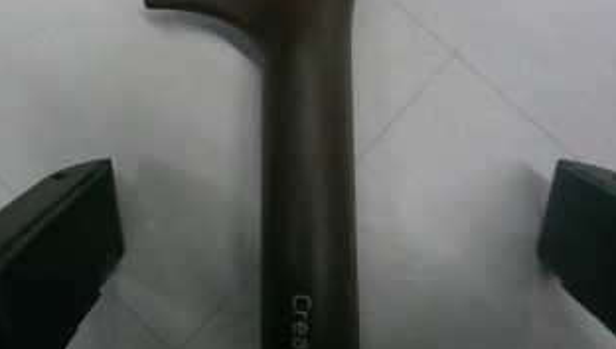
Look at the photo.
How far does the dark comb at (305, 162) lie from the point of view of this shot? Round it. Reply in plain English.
It's 8 cm away.
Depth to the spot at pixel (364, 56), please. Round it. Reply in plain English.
Approximately 10 cm.
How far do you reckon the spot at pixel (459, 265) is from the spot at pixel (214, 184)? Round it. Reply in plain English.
Somewhere around 6 cm.
